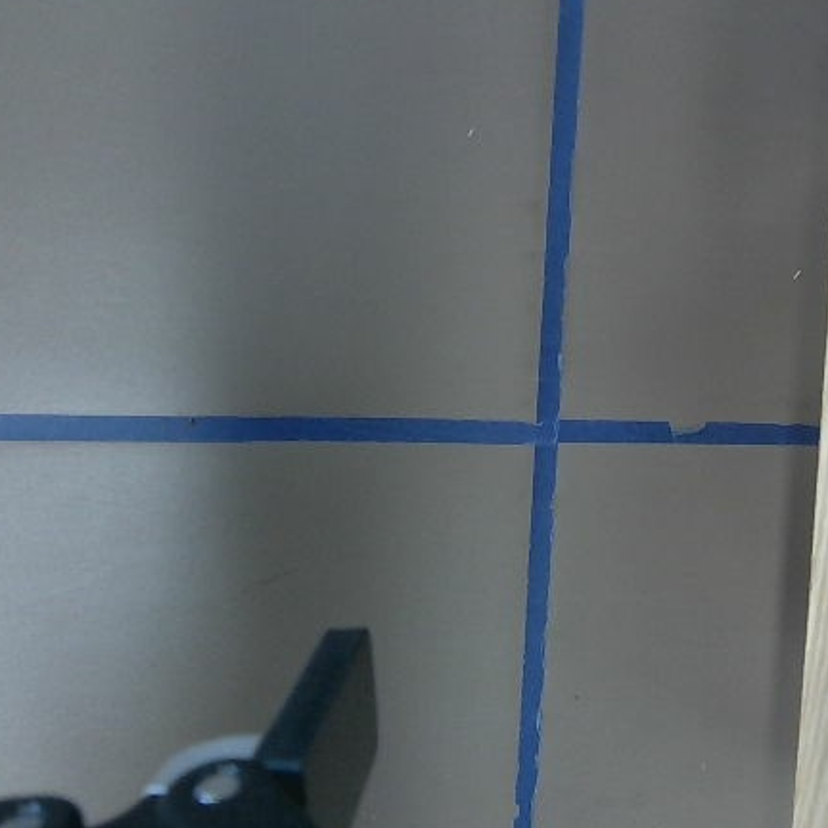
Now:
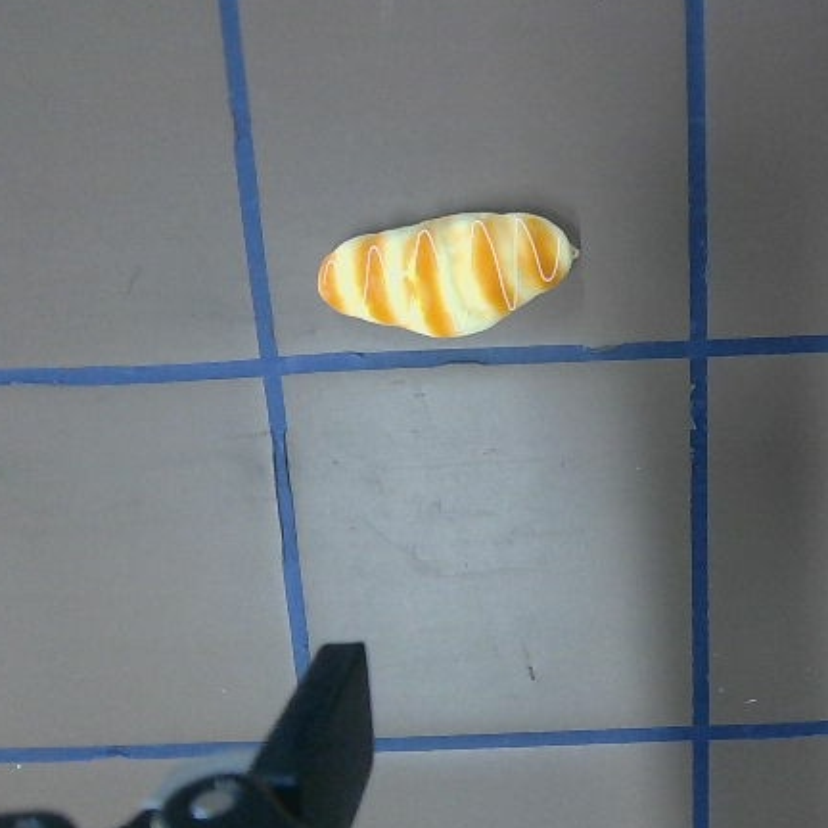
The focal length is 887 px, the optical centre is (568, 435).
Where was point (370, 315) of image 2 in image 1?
out of view
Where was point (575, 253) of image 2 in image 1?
out of view
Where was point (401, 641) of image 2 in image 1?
out of view
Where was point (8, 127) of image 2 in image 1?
out of view
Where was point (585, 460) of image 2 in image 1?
out of view
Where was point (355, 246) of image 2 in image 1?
out of view
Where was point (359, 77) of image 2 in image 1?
out of view
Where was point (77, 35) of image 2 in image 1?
out of view
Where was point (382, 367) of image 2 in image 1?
out of view
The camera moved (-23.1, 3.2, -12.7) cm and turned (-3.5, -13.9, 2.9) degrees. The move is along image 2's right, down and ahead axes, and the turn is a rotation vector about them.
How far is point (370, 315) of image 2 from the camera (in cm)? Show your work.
Match in image 1: out of view, so can't triangulate
Estimated depth ≈ 47.6 cm
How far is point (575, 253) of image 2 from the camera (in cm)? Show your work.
Match in image 1: out of view, so can't triangulate
Estimated depth ≈ 48.0 cm
